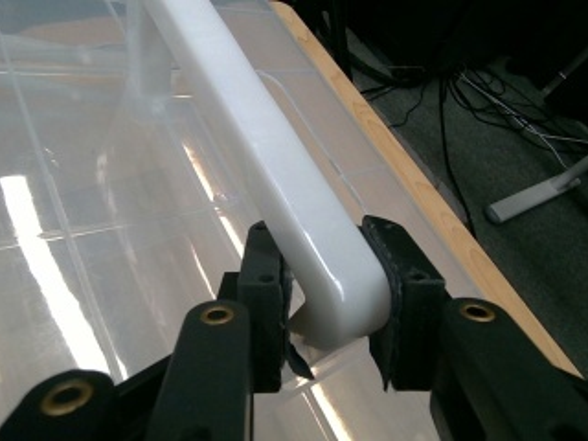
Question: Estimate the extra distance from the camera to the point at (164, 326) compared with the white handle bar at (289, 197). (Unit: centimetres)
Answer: 17.9 centimeters

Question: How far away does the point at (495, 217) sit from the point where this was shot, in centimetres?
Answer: 134.3 centimeters

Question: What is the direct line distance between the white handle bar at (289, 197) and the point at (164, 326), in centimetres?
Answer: 21.3 centimeters

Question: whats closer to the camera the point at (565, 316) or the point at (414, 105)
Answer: the point at (565, 316)

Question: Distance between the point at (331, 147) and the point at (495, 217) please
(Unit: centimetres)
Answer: 111.9 centimeters

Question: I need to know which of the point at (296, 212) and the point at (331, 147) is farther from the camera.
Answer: the point at (331, 147)

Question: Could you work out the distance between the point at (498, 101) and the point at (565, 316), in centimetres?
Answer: 93.8 centimeters

